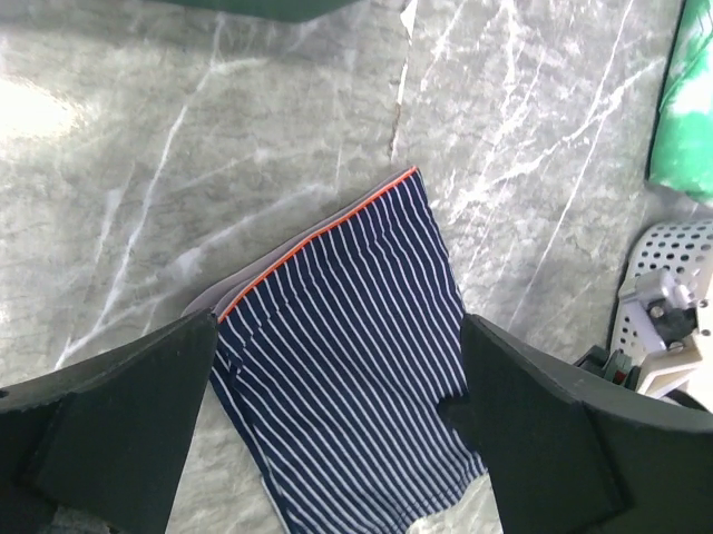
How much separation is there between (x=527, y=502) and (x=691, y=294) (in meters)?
0.197

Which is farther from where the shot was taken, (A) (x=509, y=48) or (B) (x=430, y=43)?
(A) (x=509, y=48)

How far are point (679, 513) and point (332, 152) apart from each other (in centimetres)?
22.1

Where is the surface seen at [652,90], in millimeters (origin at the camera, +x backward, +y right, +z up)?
(-404, 278, 168)

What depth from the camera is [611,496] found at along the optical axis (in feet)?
0.201

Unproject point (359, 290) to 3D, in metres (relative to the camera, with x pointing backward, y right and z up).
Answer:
(-0.265, 0.003, -0.013)

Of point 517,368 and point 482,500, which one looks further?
point 482,500

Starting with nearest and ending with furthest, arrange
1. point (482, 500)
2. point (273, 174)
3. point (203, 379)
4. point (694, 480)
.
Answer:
point (694, 480) < point (203, 379) < point (273, 174) < point (482, 500)

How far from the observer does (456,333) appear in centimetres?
31.5

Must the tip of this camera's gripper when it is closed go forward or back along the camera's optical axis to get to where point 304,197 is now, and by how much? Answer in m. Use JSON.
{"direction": "forward", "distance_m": 0.093}

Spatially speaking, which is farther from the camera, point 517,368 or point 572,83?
point 572,83

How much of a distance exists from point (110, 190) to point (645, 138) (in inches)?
17.98

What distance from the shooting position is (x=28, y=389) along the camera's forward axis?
79mm

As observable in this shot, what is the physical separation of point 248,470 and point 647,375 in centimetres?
23.9

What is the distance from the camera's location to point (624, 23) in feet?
1.186

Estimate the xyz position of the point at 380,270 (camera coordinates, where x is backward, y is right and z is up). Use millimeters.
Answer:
(-270, 16, -1)

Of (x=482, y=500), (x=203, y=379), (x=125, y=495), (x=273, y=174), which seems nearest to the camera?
(x=125, y=495)

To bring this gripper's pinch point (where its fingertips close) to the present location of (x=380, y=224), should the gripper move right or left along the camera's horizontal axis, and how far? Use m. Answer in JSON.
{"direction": "right", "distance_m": 0.021}

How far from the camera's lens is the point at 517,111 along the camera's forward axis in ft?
1.036

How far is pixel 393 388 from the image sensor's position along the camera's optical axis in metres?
0.299

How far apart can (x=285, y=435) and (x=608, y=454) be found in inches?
8.91

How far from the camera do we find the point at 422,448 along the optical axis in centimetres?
32.0

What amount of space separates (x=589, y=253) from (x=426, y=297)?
0.206 meters

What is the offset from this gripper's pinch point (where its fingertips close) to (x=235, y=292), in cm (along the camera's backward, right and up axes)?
(-7.7, -5.6, 0.6)

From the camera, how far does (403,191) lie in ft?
0.859

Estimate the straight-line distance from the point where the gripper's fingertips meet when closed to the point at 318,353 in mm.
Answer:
117

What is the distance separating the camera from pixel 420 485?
0.326m
